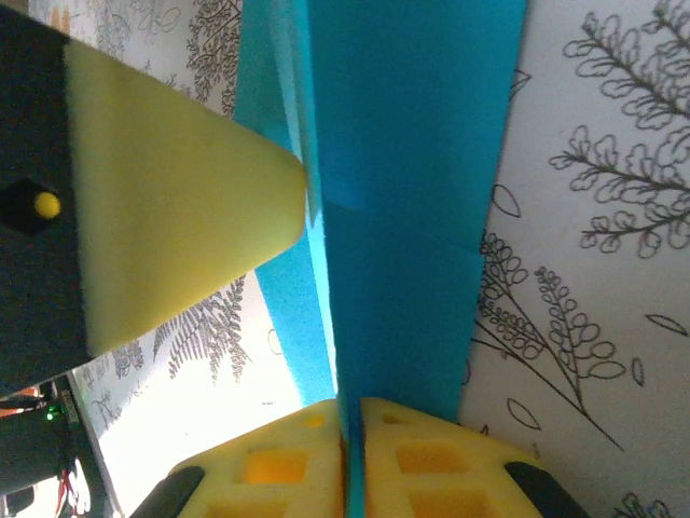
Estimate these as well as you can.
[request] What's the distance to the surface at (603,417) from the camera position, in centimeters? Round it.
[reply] 6 cm
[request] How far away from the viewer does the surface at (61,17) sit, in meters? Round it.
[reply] 0.32 m
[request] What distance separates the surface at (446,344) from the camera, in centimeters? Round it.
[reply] 8 cm
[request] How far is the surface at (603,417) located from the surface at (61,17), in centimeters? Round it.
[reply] 42 cm
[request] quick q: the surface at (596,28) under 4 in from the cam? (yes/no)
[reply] yes
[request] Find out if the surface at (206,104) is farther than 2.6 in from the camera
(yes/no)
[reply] yes
